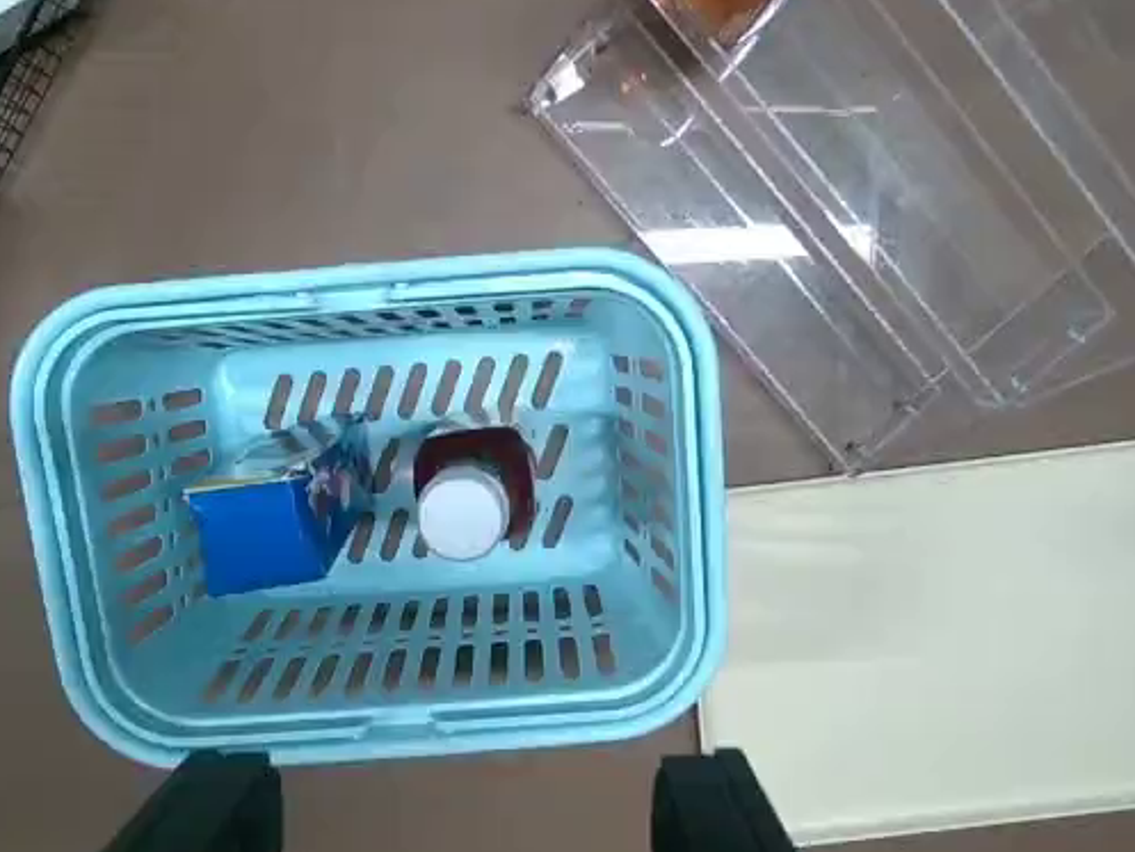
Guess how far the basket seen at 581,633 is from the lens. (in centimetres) 50.5 centimetres
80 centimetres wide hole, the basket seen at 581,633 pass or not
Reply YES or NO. YES
